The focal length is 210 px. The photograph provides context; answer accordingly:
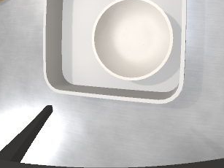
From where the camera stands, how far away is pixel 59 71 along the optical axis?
272mm

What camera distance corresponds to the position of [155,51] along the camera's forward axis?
0.731ft

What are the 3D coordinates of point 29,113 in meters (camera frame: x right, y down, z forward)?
(-0.136, 0.049, 0.321)

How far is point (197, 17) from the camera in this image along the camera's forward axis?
8.16 inches

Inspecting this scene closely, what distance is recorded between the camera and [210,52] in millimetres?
209

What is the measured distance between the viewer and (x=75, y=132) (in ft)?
0.963

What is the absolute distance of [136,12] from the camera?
221 millimetres

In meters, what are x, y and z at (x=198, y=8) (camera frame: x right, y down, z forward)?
(0.095, -0.084, 0.205)

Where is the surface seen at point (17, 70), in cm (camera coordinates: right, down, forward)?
(-15.6, -2.1, 31.5)

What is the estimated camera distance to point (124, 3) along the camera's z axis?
212mm

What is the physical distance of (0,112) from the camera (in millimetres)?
352

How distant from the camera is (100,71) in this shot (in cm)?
25.8
